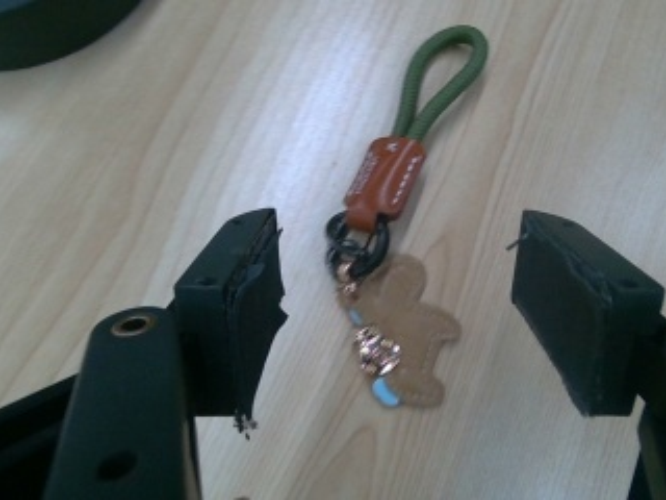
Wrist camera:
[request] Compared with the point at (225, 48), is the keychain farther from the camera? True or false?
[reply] False.
